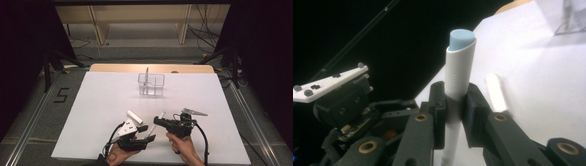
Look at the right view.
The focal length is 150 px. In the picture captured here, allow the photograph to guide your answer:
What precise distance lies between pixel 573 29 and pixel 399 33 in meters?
1.090

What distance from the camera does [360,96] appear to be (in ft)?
0.583

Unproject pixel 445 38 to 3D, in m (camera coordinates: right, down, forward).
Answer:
(0.058, -0.381, 1.283)

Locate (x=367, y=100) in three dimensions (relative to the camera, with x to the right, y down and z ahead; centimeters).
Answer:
(-8.9, 2.2, 18.7)

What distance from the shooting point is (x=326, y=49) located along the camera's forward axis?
3.184ft

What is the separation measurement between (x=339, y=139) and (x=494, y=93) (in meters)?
0.213

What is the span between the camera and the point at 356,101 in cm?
17.3

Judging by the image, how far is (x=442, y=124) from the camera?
7.6 cm

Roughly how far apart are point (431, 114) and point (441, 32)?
50.05 inches

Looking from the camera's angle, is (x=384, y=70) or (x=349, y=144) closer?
(x=349, y=144)

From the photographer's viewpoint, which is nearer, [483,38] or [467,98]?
[467,98]

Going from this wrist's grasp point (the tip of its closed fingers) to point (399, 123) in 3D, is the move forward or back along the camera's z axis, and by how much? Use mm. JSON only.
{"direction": "forward", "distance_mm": 63}

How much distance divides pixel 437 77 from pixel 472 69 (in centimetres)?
17.1

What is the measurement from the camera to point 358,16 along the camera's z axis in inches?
41.03

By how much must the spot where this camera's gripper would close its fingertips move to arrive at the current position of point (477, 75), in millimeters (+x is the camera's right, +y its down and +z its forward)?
(80, -23, 234)

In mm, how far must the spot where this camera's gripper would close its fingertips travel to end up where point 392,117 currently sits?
94

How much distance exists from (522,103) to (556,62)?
0.081 m

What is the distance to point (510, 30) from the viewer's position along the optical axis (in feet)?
1.262

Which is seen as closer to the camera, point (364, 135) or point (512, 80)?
point (364, 135)

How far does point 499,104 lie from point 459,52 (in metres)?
0.171

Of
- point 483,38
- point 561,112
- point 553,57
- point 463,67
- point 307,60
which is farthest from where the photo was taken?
point 307,60

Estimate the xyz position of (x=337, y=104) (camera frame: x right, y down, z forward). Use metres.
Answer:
(-0.104, 0.022, 0.153)

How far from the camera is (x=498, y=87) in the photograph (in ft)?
0.794

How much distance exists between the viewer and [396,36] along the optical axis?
1.140 meters

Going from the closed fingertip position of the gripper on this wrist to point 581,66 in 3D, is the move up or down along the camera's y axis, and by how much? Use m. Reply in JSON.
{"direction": "up", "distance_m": 0.027}

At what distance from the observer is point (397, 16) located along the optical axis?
1137 mm

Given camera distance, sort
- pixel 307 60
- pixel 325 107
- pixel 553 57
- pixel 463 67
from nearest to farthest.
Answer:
pixel 463 67, pixel 325 107, pixel 553 57, pixel 307 60
